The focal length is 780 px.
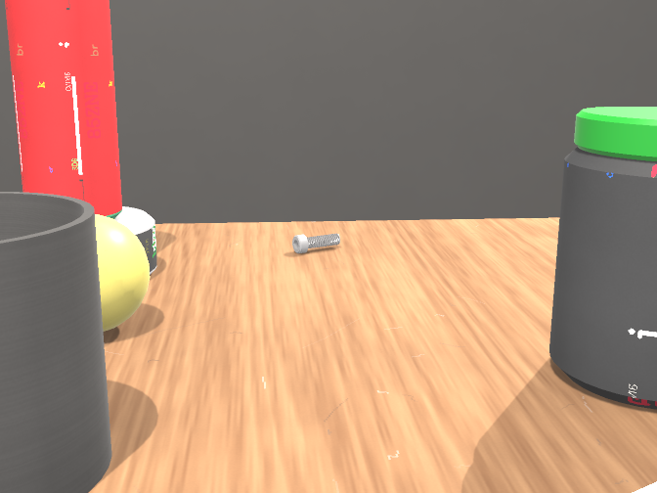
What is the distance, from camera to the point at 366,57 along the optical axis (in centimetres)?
81.5

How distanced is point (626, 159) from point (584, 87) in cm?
60.2

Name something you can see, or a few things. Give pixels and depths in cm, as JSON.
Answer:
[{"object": "mug", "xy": [13, 345], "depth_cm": 21.4}, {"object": "bolt", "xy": [312, 243], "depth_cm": 52.4}]

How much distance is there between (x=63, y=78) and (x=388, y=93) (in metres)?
0.463

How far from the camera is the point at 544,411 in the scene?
11.67 inches

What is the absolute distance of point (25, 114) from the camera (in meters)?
0.425

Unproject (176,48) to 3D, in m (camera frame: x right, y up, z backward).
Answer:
(-0.153, 0.200, -0.796)

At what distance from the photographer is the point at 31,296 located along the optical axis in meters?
0.216

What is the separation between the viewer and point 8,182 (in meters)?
0.814

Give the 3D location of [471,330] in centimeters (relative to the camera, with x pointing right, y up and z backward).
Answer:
(7.1, -4.1, -38.2)

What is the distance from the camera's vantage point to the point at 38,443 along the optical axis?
0.738ft

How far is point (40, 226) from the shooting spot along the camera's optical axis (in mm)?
275

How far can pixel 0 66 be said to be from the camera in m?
0.786

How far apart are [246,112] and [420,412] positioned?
57.2 cm

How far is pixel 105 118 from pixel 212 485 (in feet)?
0.831
